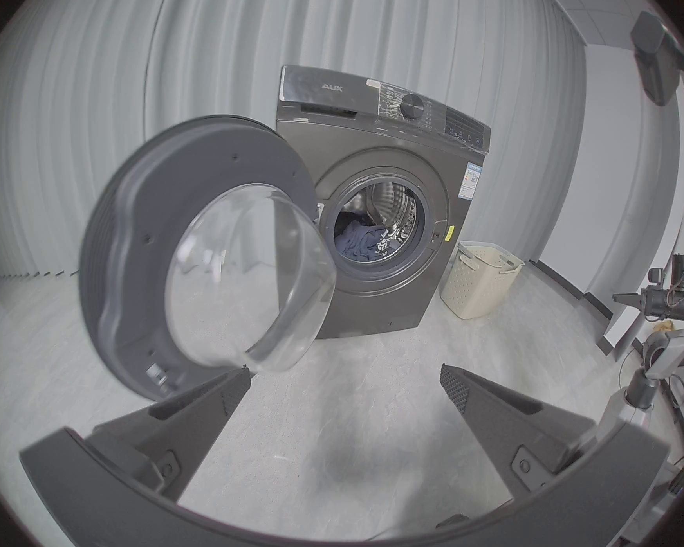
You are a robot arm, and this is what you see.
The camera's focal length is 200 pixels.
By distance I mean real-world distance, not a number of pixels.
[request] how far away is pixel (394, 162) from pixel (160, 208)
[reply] 19.1 in
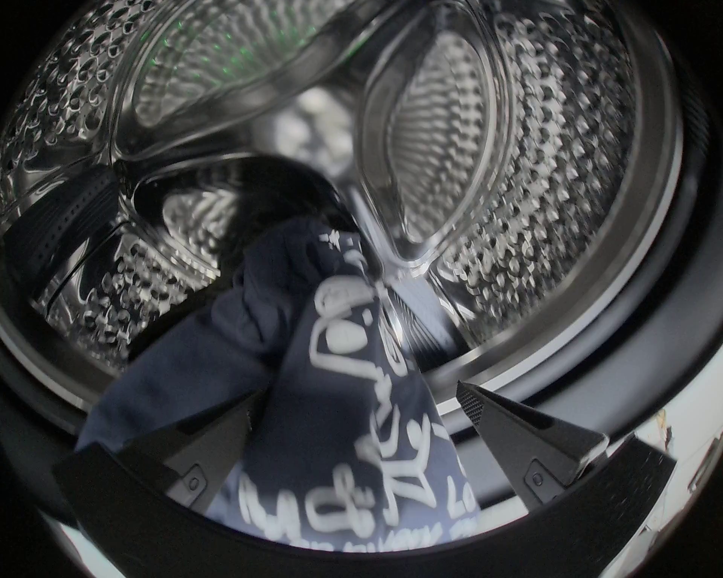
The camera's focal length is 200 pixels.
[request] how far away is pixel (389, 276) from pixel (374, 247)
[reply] 2.3 in
